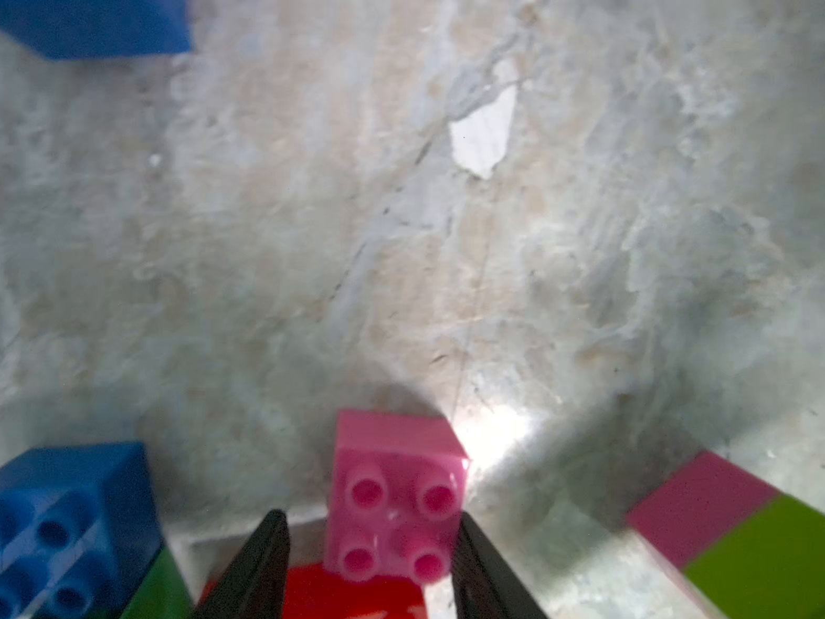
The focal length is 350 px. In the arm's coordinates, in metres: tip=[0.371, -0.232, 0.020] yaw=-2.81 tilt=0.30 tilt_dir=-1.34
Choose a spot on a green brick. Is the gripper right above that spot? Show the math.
Green brick: pixel (778, 572)
Where the gripper would land: (367, 521)
Error right in the image ≈ 0.096 m
Error up in the image ≈ -0.003 m
Image right, in the arm's axes = (cos(yaw), sin(yaw)) = (cos(-2.81), sin(-2.81)) = (-0.946, -0.326)
Image up, in the arm's axes = (-sin(yaw), cos(yaw)) = (0.326, -0.946)
Move = error right × image right + error up × image up = 0.096 × (-0.946, -0.326) + (-0.003) × (0.326, -0.946) = (-0.092, -0.028) m
Goal = tip + move = (0.371, -0.232) + (-0.092, -0.028) = (0.279, -0.260) m
Distance to move = √((-0.092)² + (-0.028)²) = 0.096 m
Lined up (within 0.02 m)? 0.096 ≥ 0.02, so no
